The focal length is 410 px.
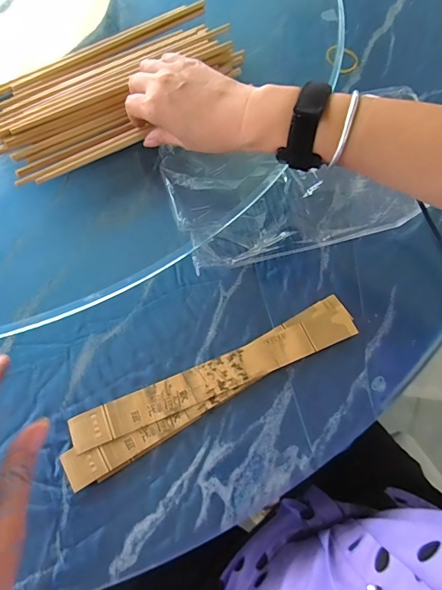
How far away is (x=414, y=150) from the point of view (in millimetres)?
285

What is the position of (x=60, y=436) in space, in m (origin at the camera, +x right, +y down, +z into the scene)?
(-0.136, 0.120, 0.349)

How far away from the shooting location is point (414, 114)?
0.29m

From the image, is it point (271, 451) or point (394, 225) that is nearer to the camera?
point (271, 451)

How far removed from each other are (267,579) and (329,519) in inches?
4.14

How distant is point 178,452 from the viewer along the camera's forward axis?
0.34 meters

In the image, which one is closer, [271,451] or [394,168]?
[394,168]

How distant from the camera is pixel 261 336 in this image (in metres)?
0.38

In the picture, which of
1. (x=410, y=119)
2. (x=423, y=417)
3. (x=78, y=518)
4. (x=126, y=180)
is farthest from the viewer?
(x=423, y=417)

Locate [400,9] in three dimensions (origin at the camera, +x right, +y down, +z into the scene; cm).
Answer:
(25.6, -40.8, 58.9)

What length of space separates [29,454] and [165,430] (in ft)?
0.42

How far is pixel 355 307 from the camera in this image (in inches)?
15.76

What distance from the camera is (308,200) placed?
44.8 cm

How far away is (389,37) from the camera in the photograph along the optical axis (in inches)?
21.99

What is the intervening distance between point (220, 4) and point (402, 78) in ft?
0.86

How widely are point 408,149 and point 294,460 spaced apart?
25.7 centimetres

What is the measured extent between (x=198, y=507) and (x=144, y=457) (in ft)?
0.19

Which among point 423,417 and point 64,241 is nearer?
point 64,241

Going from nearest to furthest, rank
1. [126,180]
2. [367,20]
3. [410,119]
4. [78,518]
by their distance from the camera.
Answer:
[410,119], [78,518], [126,180], [367,20]

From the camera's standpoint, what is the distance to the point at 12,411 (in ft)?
1.15

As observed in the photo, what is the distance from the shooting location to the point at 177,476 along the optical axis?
0.34 m

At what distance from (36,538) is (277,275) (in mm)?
304

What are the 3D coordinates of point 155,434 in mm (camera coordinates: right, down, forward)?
(-55, 116, 343)
